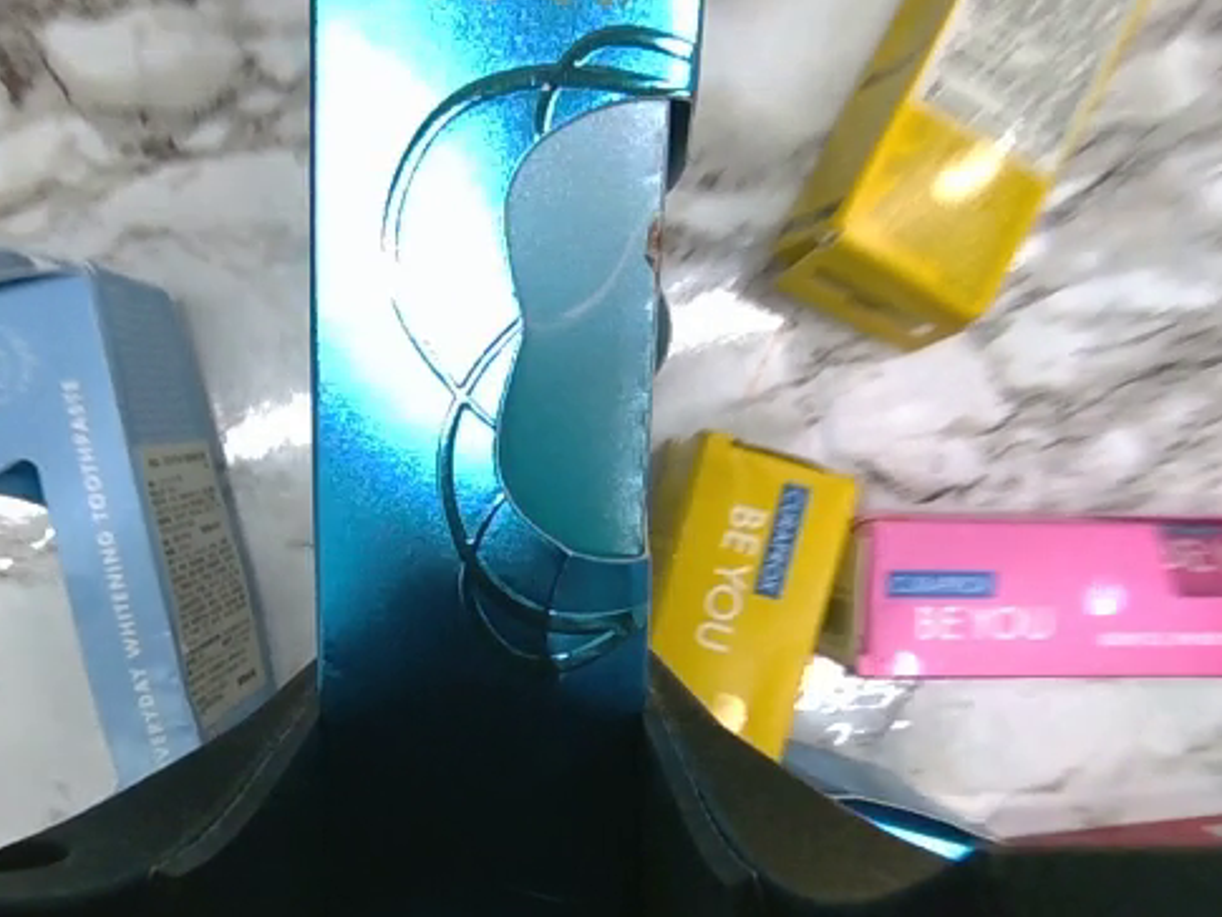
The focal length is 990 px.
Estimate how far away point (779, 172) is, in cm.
22.4
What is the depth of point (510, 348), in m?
0.108
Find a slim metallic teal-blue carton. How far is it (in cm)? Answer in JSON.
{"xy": [500, 74], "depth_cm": 10.3}
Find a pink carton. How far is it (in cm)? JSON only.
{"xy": [961, 595], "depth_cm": 19.6}
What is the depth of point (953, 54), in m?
0.191
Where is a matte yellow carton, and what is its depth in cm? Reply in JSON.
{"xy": [948, 144], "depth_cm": 19.3}
